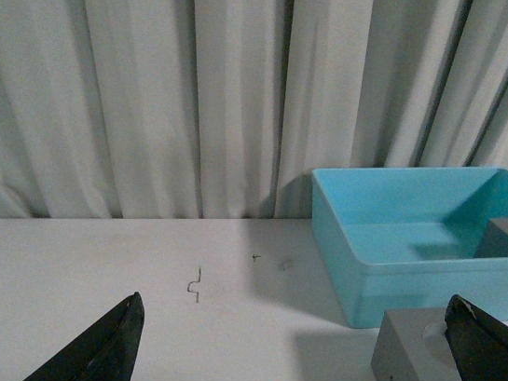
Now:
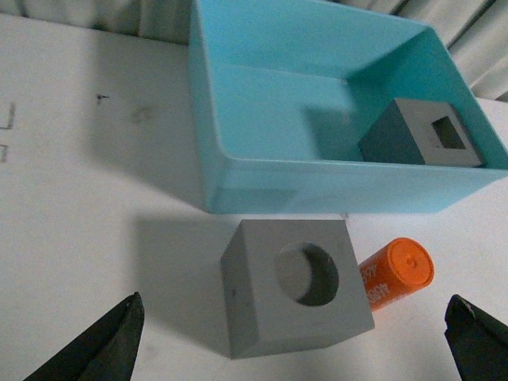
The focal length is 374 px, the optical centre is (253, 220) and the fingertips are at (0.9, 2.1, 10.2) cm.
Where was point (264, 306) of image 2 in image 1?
[423, 370]
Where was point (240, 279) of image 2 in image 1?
[395, 360]
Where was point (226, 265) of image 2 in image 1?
[376, 363]
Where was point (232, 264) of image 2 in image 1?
[383, 355]
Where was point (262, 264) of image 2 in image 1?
[413, 339]
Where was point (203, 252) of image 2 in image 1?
[354, 358]
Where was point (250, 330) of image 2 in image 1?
out of view
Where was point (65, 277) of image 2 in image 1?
[246, 377]
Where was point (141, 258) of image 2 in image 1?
[303, 364]
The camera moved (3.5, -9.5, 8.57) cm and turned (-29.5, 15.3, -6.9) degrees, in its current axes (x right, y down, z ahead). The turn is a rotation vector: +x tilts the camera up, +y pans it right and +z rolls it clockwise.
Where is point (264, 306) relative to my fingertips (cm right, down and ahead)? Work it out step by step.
Same point in image 1: (423, 370)
Lens distortion: small
With the camera's turn undone = (423, 370) rotated by (29.5, -15.3, 6.9) degrees = (299, 177)
Parallax in y = 177 − 306 = -129 px
Pixels from centre = 177 − 220 = -43 px
Depth = (focal length × move down − pixels from centre × move ahead) ÷ parallax = (374 × (-9.5) − (-43) × 8.57) ÷ (-129) = (-3553 − (-368.51)) ÷ (-129) = -3184.49 ÷ (-129) = 24.7 cm
Right of the camera = (x − centre x) × depth ÷ focal length = (264 − 253) × 24.7 ÷ 374 = 0.7 cm
Down from the camera = (y − centre y) × depth ÷ focal length = (306 − 220) × 24.7 ÷ 374 = 5.7 cm
From the fingertips = (right, down, depth) − fingertips = (0.7, 5.7, 24.7) − (0.9, 2.1, 10.2) = (-0.2, 3.6, 14.5) cm
If I closed now, would that point be between the fingertips? no
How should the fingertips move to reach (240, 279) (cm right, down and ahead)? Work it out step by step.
Same point in image 1: (395, 360)
Lens distortion: small
With the camera's turn undone = (395, 360) rotated by (29.5, -15.3, 6.9) degrees = (278, 167)
Parallax in y = 167 − 279 = -112 px
Pixels from centre = 167 − 220 = -53 px
Depth = (focal length × move down − pixels from centre × move ahead) ÷ parallax = (374 × (-9.5) − (-53) × 8.57) ÷ (-112) = (-3553 − (-454.21)) ÷ (-112) = -3098.79 ÷ (-112) = 27.7 cm
Right of the camera = (x − centre x) × depth ÷ focal length = (240 − 253) × 27.7 ÷ 374 = -1.0 cm
Down from the camera = (y − centre y) × depth ÷ focal length = (279 − 220) × 27.7 ÷ 374 = 4.4 cm
From the fingertips = (right, down, depth) − fingertips = (-1.0, 4.4, 27.7) − (0.9, 2.1, 10.2) = (-1.9, 2.3, 17.5) cm
If I closed now, would that point be between the fingertips? no
